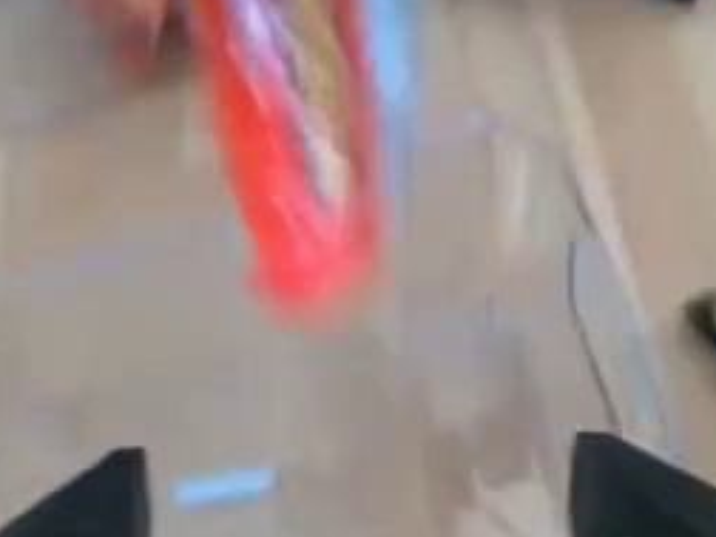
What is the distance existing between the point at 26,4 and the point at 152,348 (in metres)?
0.25

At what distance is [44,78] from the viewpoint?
0.50 meters

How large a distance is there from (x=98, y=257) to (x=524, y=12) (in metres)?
0.24

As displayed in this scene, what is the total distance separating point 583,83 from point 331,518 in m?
0.24

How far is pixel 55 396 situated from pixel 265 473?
104 mm

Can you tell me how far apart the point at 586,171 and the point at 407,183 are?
0.08 meters

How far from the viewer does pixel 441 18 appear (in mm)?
485

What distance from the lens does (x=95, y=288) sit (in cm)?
42.0

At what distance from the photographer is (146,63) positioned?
475 mm

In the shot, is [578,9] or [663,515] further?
[578,9]

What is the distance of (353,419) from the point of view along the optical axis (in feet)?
1.21

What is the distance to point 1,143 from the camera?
47.8 centimetres

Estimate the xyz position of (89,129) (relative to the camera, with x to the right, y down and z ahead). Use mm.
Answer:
(-141, -73, 477)

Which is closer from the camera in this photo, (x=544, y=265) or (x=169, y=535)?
(x=169, y=535)

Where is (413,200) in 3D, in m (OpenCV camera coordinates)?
(0.024, -0.030, 0.425)

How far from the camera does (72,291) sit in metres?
0.42

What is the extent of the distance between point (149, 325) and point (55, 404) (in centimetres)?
5.4

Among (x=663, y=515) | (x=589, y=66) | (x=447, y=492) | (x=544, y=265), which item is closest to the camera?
(x=663, y=515)

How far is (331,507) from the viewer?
0.35 metres

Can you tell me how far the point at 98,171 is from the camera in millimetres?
460

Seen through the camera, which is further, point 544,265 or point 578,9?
point 578,9

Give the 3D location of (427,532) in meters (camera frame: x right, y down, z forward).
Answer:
(0.025, 0.098, 0.338)

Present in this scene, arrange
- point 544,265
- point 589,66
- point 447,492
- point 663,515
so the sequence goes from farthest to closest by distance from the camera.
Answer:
point 589,66 > point 544,265 > point 447,492 > point 663,515
